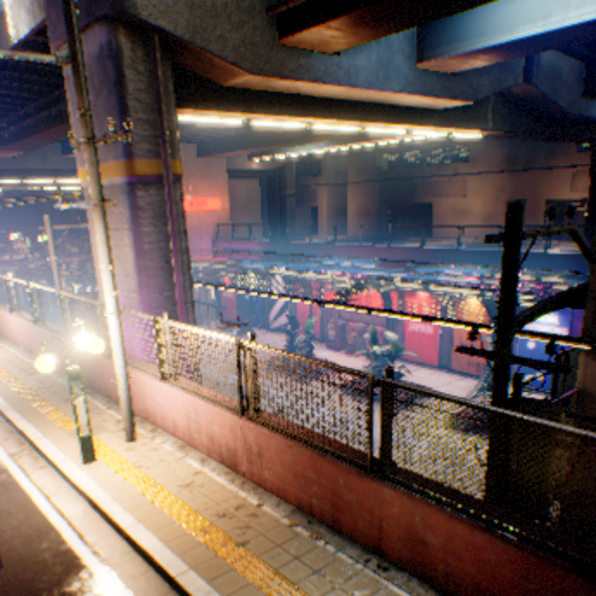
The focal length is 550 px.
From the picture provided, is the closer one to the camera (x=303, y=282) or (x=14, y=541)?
(x=14, y=541)

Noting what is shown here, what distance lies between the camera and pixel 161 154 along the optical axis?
45.1 ft

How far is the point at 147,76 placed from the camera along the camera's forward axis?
13399 mm

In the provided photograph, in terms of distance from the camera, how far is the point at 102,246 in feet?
30.2

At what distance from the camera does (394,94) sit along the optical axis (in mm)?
18010

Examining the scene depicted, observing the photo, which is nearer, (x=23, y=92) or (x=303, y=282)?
(x=23, y=92)

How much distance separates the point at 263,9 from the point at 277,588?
44.2 ft

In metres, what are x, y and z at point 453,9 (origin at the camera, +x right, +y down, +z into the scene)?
(3.34, -6.05, 13.21)

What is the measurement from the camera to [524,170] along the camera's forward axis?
50.2m

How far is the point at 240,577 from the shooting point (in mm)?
5857

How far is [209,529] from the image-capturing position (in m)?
6.84

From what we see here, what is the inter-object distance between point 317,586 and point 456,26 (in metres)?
16.4

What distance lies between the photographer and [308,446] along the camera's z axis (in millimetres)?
6758

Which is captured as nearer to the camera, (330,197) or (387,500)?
(387,500)

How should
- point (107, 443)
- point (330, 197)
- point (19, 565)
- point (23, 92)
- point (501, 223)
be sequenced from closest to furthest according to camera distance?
point (19, 565) → point (107, 443) → point (23, 92) → point (501, 223) → point (330, 197)

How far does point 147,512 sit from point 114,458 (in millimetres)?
2054

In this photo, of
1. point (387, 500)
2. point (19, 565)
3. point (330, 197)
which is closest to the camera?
point (387, 500)

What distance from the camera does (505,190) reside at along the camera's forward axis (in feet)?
169

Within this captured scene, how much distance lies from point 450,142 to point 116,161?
47.1 meters

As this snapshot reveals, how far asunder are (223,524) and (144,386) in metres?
4.26

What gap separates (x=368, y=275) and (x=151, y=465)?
28.8 metres

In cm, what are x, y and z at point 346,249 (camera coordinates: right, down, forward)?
(323, -296, 3837)

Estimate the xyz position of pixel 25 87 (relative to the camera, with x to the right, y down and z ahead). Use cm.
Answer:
(-1176, -879, 2537)
